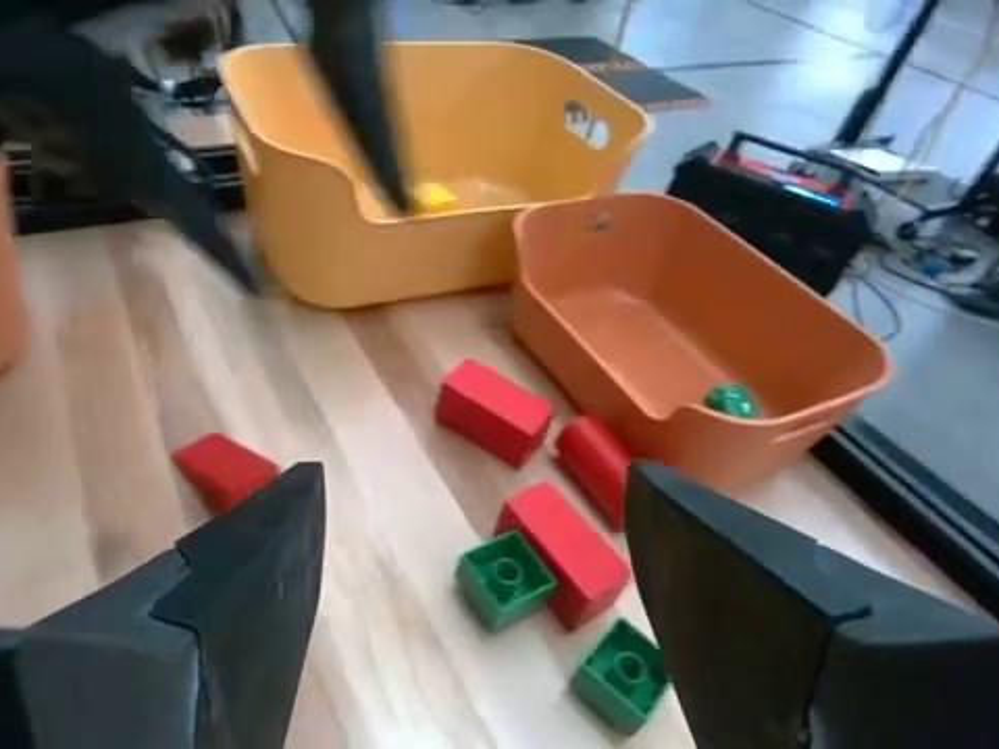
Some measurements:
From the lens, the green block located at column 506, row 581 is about 30.1 cm away.
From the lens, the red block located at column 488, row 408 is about 37.0 cm away.
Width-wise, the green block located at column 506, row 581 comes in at 3.8 cm.
